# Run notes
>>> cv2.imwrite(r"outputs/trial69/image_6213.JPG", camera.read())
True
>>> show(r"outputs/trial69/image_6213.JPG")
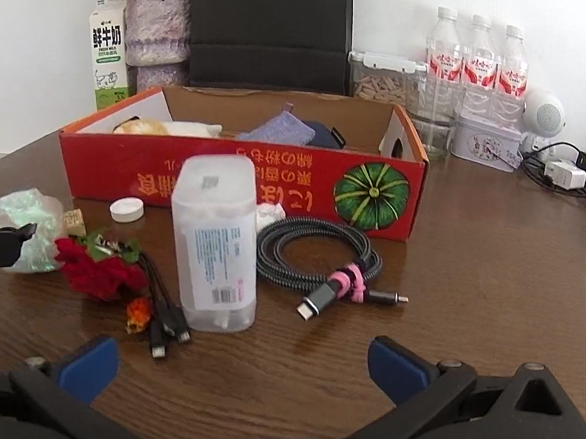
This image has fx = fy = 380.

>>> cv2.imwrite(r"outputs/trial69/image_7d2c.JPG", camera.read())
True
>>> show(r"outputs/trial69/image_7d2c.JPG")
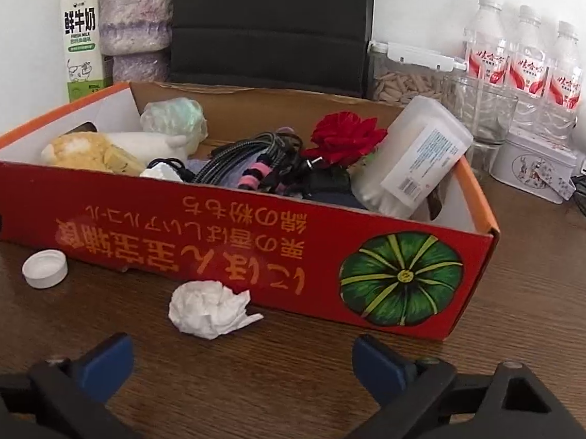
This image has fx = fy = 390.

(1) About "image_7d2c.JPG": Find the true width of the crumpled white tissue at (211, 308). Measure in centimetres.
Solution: 2.8
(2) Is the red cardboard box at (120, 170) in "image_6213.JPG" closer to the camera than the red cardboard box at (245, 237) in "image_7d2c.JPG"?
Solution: No
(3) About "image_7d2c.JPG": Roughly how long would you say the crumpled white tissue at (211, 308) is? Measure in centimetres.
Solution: 4.3
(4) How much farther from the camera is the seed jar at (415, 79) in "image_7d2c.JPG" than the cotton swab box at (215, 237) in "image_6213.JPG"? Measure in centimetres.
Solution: 19.5
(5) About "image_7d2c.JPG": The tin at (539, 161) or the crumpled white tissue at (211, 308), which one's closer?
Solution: crumpled white tissue
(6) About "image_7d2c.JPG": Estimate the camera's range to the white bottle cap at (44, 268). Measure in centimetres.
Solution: 21.6
